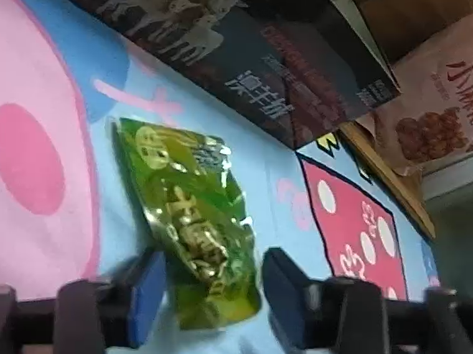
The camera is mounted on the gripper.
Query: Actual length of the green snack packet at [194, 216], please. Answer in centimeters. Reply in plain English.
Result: Taking its longest dimension, the green snack packet at [194, 216] measures about 8.1 cm.
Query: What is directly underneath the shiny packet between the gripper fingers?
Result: A colorful cartoon-patterned surface
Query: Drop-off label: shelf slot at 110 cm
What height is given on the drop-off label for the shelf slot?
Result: The label gives a height of 110 cm.
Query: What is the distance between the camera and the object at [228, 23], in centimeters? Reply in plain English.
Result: The camera sees the object at [228, 23] at a depth of 20.5 cm.
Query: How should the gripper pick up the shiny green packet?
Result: Close the fingers gently on its sides so the soft wrapper isn't crushed or torn.
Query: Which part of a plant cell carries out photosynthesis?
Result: The chloroplast
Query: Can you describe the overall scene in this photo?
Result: A shiny green packet lies on a colorful cartoon-patterned surface, with dark gripper fingers at the bottom edge. Behind it is a dark box with pale animals printed on it, and a pinkish bag sits in the upper right corner.
